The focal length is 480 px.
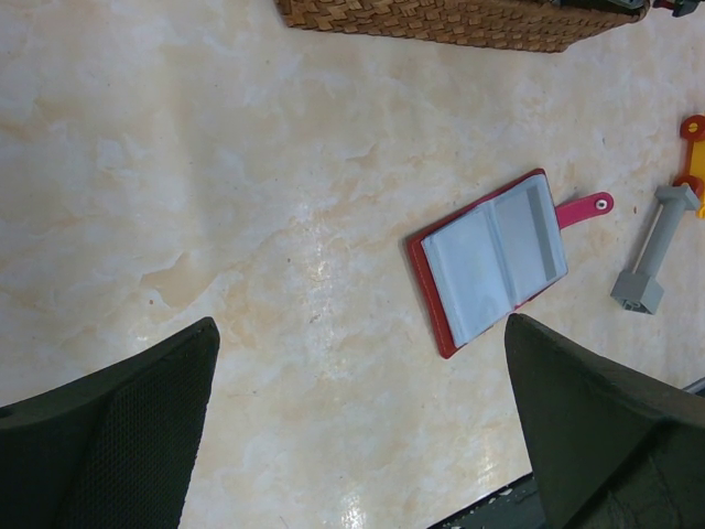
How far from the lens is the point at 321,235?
12.72 inches

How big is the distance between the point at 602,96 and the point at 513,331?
403mm

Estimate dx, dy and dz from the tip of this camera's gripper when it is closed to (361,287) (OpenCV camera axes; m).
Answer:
(0.003, -0.003, 0.193)

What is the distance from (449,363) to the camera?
0.388m

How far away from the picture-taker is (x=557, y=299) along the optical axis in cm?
44.3

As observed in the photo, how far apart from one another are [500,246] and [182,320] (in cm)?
25.0

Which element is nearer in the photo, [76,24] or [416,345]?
[76,24]

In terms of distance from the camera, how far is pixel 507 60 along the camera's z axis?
1.260 feet

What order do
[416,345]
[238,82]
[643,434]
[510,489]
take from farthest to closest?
[510,489], [416,345], [238,82], [643,434]

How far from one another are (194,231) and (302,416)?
145 mm

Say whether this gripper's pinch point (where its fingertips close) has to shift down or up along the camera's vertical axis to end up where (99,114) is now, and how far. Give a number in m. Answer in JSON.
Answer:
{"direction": "up", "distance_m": 0.100}

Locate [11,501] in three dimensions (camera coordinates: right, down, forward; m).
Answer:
(-0.044, 0.031, 0.062)

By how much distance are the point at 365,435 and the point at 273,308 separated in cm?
12.5

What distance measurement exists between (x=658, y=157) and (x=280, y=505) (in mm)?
497

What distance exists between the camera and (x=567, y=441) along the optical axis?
10.1cm

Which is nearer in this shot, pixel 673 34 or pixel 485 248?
pixel 485 248

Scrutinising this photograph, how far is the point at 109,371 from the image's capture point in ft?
0.326

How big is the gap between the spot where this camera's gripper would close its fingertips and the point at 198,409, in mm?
53

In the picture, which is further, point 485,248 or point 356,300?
point 485,248

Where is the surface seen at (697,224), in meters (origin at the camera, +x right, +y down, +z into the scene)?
(0.407, -0.047, 0.545)

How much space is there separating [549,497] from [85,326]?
246 mm

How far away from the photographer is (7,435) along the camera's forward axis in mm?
63

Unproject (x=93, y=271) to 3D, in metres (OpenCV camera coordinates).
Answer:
(-0.142, 0.004, 0.262)

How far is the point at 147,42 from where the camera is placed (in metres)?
0.263

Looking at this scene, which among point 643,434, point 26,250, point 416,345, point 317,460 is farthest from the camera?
point 416,345

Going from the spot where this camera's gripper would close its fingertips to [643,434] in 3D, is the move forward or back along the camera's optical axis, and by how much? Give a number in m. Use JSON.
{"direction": "back", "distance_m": 0.075}

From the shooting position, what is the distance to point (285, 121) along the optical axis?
0.304 meters
